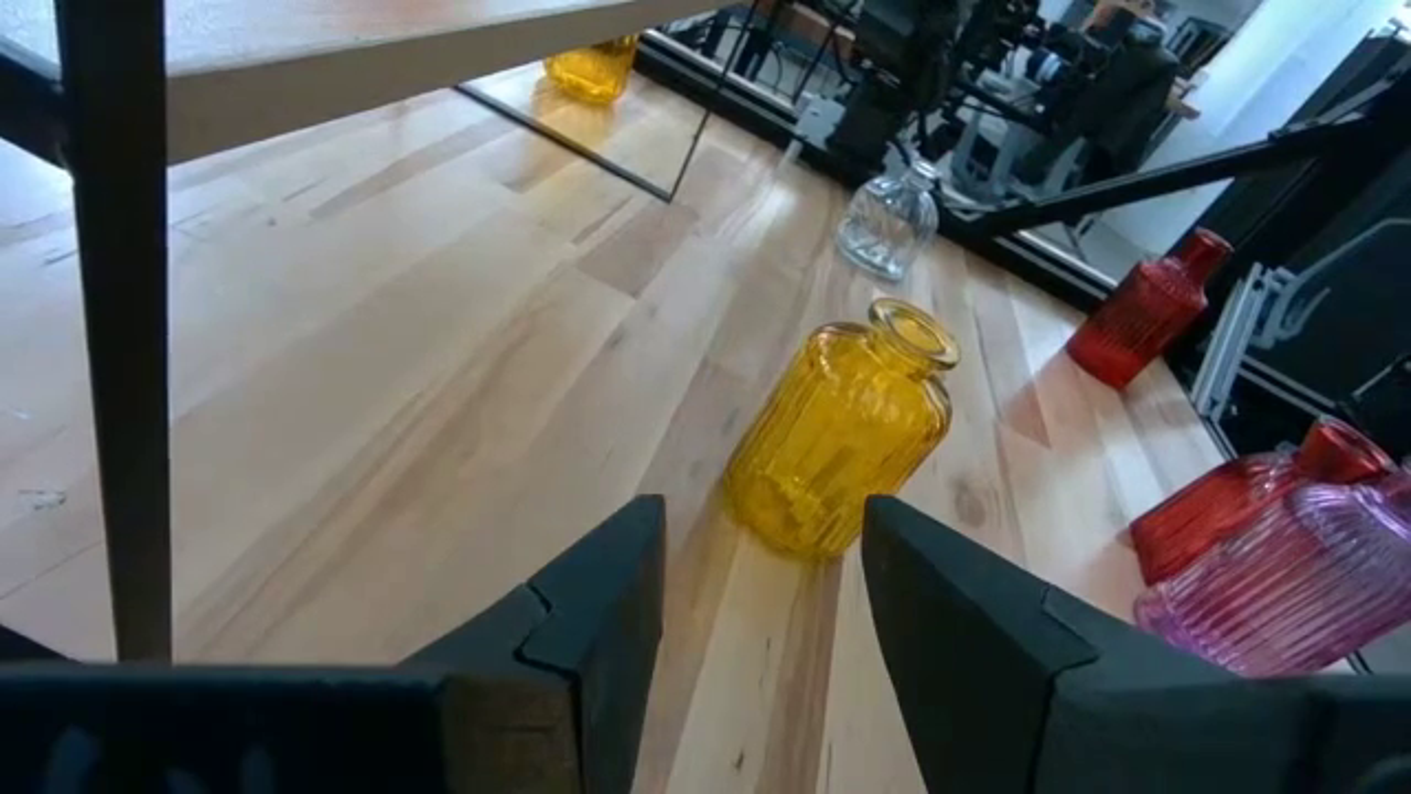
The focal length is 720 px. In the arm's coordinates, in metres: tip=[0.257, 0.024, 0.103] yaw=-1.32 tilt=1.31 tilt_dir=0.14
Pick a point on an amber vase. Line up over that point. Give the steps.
Amber vase: at (849, 426)
Going straight down, the gripper lands: below the image
Offset right in the image: about 0.064 m
Offset up in the image: about 0.119 m
Image right, in the arm's axes = (cos(yaw), sin(yaw)) = (cos(-1.32), sin(-1.32)) = (0.248, -0.969)
Image up, in the arm's axes = (-sin(yaw), cos(yaw)) = (0.969, 0.248)
Move = offset right * image right + offset up * image up = 0.064 * (0.248, -0.969) + 0.119 * (0.969, 0.248) = (0.131, -0.033) m
New position = tip + move = (0.257, 0.024) + (0.131, -0.033) = (0.388, -0.009) m
Distance to move = sqrt(0.131^2 + (-0.033)^2) = 0.135 m
Lined up before the move (within 0.02 m)? 0.135 >= 0.02, so no
